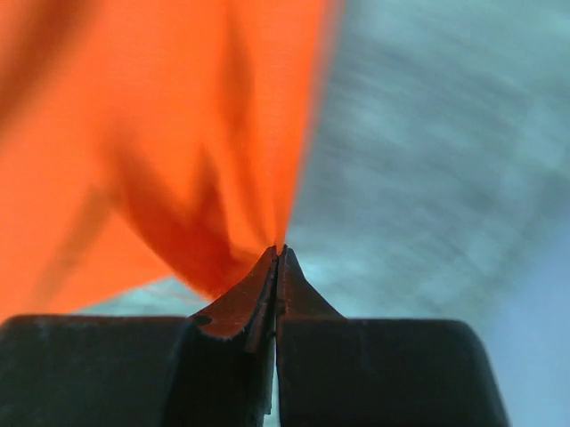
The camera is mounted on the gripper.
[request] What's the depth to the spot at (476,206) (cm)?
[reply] 19.3 centimeters
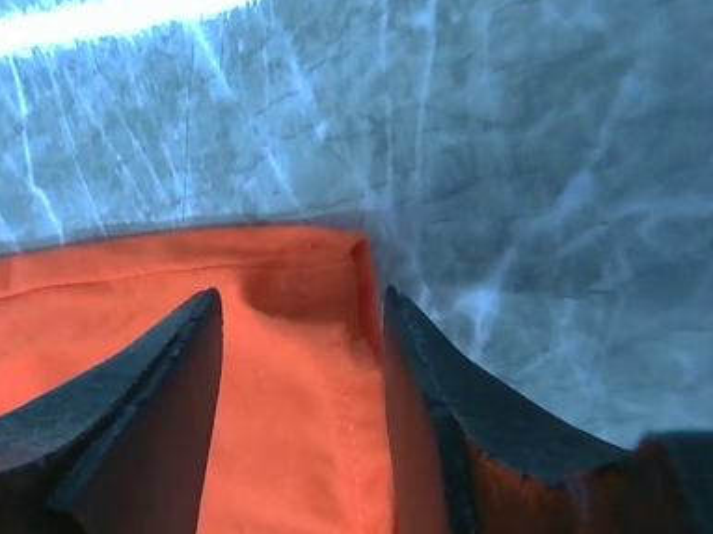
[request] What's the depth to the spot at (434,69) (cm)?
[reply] 14.2 centimeters
